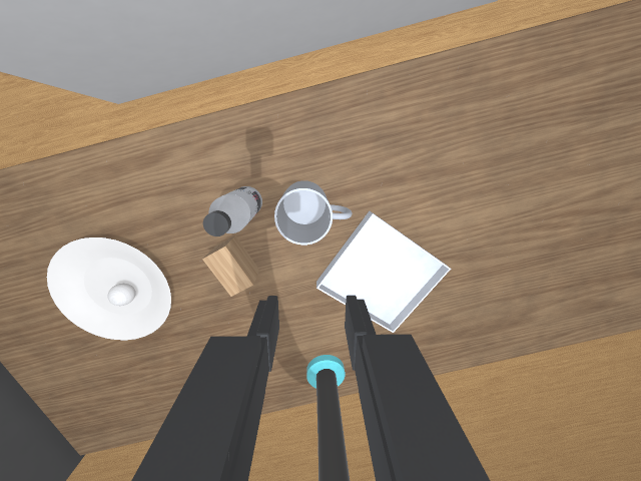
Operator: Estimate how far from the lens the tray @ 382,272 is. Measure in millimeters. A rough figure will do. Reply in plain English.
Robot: It's roughly 521 millimetres from the lens.
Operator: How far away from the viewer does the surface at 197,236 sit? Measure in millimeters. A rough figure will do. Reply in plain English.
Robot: That's 482 millimetres.
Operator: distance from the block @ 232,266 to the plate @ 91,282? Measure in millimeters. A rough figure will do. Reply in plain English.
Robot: Best guess: 309 millimetres.
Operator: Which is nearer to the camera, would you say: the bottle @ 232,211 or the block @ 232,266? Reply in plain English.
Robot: Pretty sure it's the bottle.
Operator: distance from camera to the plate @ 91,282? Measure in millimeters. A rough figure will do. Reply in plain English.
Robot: Depth: 497 millimetres.
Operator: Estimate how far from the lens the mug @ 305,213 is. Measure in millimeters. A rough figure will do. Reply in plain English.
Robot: 473 millimetres.
